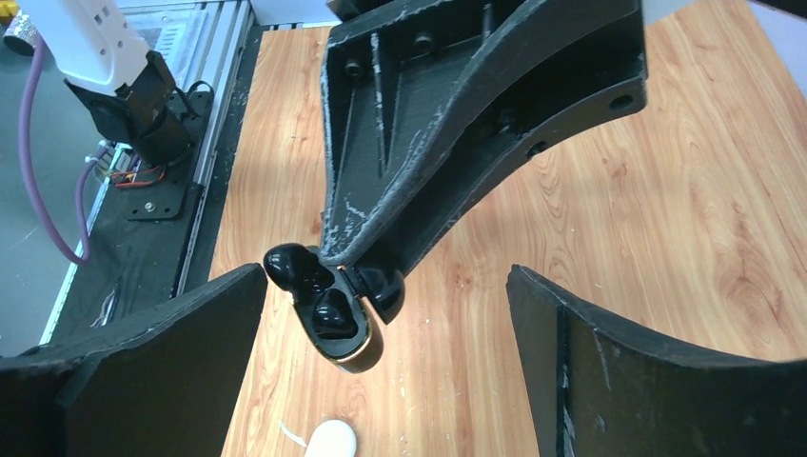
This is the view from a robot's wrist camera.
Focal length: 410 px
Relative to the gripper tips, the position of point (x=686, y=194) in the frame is higher.
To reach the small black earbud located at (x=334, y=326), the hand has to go left.
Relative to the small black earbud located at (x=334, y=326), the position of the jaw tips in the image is higher.
